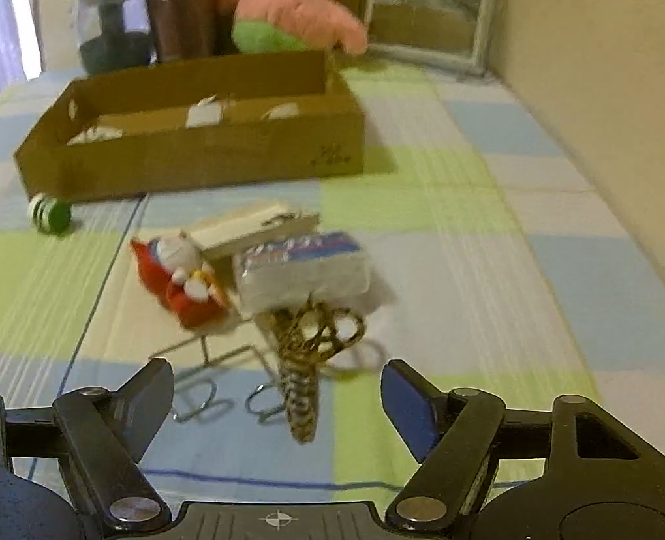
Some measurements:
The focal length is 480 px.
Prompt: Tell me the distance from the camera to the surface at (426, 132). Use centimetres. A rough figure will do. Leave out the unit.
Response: 54

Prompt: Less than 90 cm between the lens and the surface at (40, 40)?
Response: no

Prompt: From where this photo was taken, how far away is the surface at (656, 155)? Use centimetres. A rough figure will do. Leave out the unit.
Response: 36

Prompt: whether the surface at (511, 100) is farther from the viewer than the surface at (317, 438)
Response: yes

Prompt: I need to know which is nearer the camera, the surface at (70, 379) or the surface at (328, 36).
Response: surface at (70, 379)

